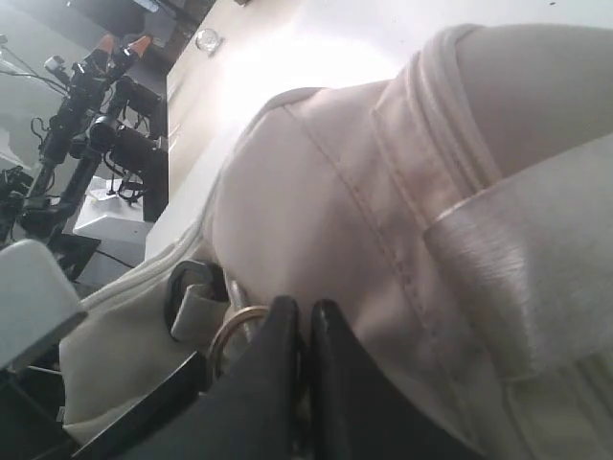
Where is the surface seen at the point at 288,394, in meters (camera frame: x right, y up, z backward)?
(-0.003, -0.031, -0.078)

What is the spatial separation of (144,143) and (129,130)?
4.7 cm

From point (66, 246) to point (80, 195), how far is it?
0.709ft

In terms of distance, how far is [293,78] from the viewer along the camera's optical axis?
2.192 feet

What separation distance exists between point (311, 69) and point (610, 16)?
0.407 metres

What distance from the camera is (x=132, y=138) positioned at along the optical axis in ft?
4.005

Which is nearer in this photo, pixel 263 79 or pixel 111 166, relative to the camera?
pixel 263 79

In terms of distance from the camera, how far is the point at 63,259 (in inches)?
54.03

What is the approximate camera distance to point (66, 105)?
1146mm

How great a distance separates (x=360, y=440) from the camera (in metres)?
0.063

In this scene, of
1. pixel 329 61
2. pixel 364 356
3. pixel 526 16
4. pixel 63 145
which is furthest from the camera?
pixel 63 145

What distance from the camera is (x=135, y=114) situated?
5.316ft

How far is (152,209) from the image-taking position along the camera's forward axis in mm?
1371

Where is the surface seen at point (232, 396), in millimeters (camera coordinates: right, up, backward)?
(-11, -29, -74)

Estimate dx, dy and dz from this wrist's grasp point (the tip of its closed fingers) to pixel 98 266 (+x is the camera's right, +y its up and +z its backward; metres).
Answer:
(-0.605, -0.136, -1.267)

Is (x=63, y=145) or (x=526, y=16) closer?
(x=526, y=16)

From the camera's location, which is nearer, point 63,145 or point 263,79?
point 263,79

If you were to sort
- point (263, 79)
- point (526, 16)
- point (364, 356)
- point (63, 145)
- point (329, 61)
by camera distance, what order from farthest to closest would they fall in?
1. point (63, 145)
2. point (263, 79)
3. point (329, 61)
4. point (526, 16)
5. point (364, 356)

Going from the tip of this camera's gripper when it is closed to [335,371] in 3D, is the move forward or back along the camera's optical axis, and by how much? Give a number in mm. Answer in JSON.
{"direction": "back", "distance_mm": 37}

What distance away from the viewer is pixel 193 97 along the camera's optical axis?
4.387ft

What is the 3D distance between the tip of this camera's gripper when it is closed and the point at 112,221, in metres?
1.395

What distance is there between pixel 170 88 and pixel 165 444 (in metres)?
1.968

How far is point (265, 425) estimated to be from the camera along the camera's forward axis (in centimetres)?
6.6

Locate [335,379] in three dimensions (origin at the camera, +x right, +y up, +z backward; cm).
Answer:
(0.5, -2.9, -8.1)

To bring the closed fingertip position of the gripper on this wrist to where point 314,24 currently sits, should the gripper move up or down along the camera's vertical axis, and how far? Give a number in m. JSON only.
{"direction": "up", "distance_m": 0.307}

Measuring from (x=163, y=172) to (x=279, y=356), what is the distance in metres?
1.229
